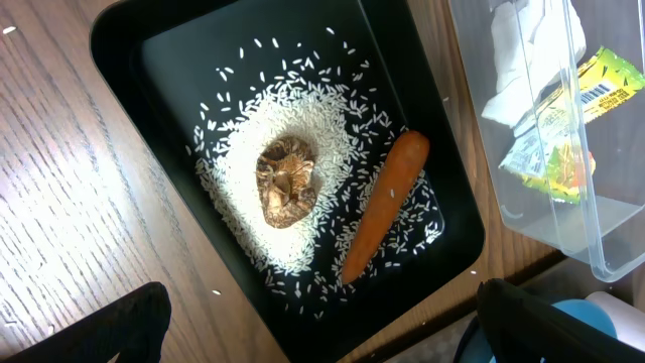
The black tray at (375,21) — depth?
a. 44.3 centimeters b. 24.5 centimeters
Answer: b
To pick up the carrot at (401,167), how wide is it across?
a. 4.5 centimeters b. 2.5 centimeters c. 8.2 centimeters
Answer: b
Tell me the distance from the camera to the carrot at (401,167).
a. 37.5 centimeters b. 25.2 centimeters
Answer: b
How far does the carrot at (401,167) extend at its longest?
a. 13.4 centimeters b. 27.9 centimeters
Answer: a
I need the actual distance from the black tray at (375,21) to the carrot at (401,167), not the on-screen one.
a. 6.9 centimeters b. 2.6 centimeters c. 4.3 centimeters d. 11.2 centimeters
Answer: d
